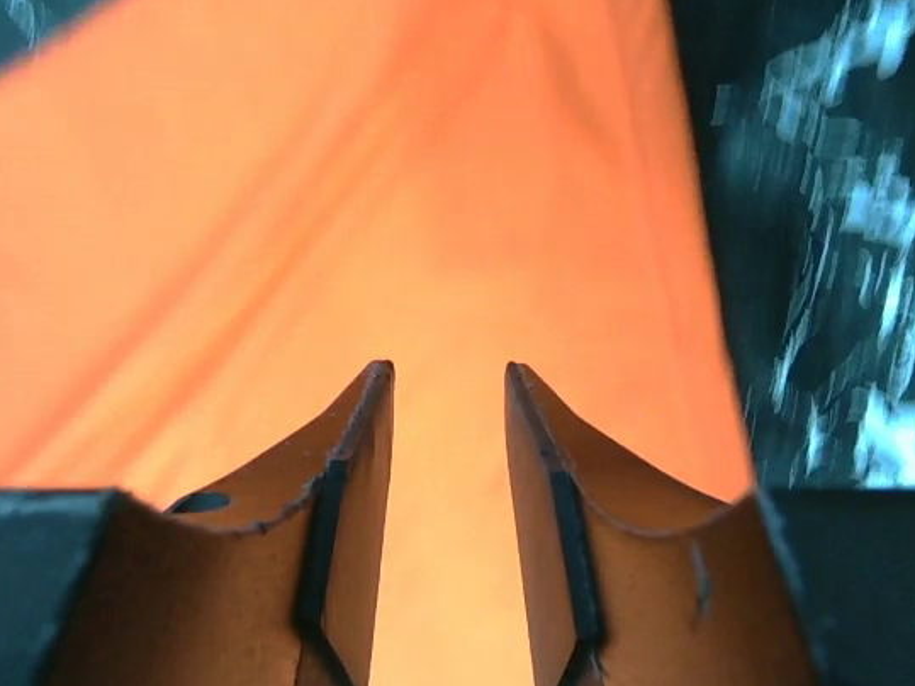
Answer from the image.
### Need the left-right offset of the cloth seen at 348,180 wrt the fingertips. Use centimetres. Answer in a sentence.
Lining my fingers up with the cloth seen at 348,180 takes a sideways move of 3.4 centimetres left.

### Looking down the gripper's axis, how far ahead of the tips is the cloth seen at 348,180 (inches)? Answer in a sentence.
The axial distance from the jaws to the cloth seen at 348,180 is 3.7 inches.

